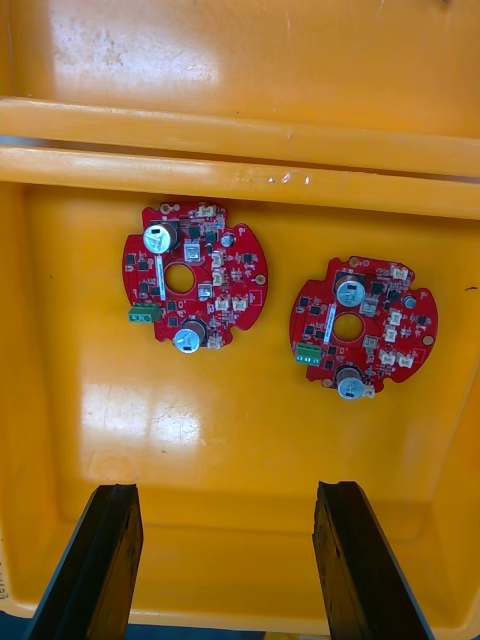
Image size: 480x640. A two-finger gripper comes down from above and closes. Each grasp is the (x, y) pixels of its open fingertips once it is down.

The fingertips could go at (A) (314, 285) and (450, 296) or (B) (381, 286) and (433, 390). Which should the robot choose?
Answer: A

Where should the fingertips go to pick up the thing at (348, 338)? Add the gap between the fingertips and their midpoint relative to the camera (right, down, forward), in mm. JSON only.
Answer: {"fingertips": [[384, 396], [436, 277]], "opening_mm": 89, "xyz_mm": [118, 20, 259]}

